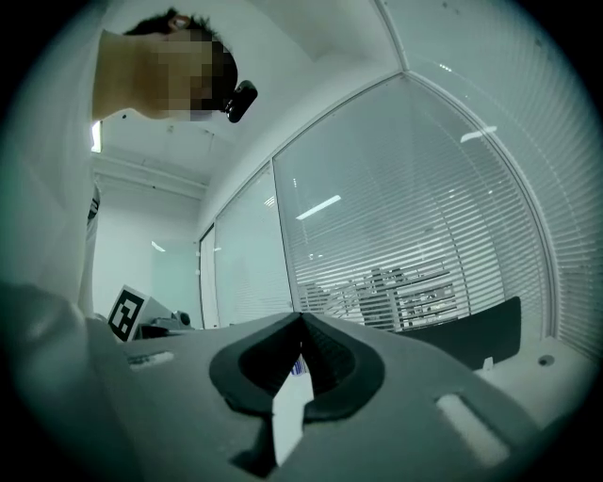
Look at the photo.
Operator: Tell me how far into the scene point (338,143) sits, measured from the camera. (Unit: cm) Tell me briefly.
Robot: Seen from the camera, point (338,143) lies at a depth of 75.5 centimetres.
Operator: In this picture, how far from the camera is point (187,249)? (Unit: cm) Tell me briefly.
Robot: Point (187,249) appears at a camera distance of 211.5 centimetres.
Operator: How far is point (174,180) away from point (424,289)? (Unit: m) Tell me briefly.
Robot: Measured point to point, point (174,180) and point (424,289) are 3.594 metres apart.
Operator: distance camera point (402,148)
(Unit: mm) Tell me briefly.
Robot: The camera is separated from point (402,148) by 526 millimetres.
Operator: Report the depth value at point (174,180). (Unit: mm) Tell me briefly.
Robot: Seen from the camera, point (174,180) lies at a depth of 2056 millimetres.
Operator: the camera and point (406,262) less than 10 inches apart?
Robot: No.
